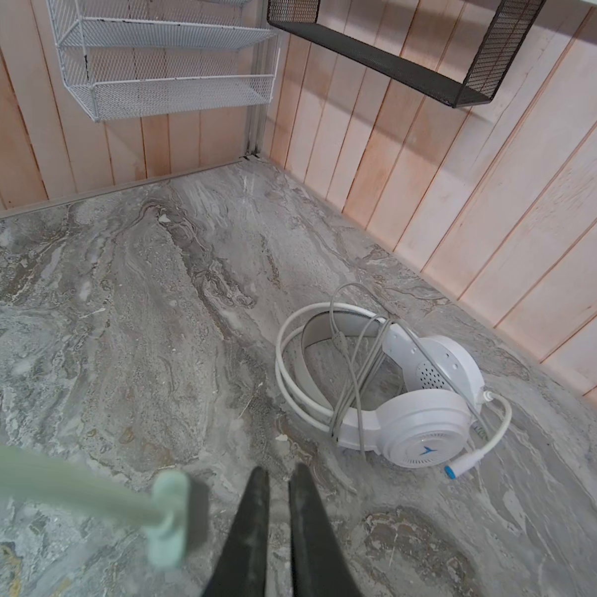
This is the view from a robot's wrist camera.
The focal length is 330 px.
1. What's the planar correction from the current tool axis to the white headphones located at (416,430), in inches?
5.0 in right; 6.0 in down.
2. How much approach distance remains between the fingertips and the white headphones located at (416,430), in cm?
~15.3 cm.
